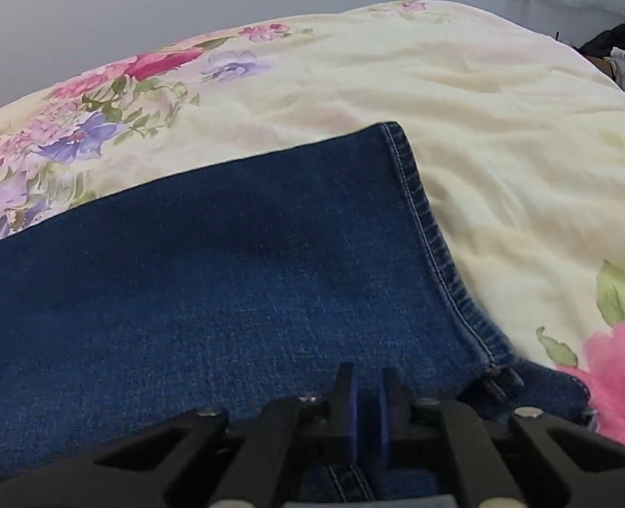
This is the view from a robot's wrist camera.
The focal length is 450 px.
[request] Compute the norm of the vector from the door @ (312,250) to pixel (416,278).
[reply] No door visible.
[request] Pixel (172,88) or pixel (552,66), which one's closer?
[reply] Pixel (552,66).
[request] The pants @ (178,287) — depth?
[reply] Approximately 22.8 centimetres.
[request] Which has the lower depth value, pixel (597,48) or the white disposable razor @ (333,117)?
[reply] Not found.
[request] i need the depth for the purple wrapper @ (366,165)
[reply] No purple wrapper in view.
